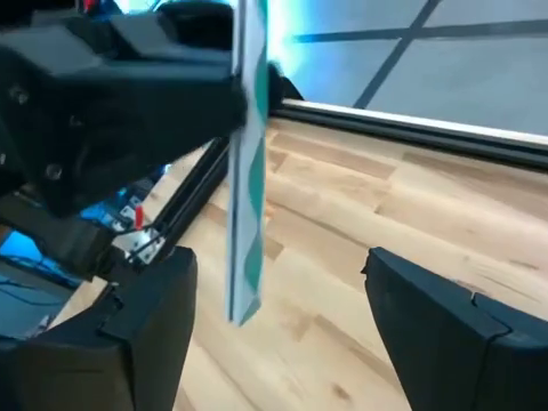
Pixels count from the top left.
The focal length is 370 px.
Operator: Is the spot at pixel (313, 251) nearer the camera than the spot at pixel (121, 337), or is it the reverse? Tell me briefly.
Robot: Looks like the spot at pixel (121, 337).
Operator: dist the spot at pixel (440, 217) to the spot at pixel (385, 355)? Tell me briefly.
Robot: Straight line: 150 mm.
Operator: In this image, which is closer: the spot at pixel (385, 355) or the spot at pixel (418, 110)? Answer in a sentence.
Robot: The spot at pixel (385, 355) is closer to the camera.
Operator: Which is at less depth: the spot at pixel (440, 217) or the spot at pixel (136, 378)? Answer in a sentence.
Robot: That would be the spot at pixel (136, 378).
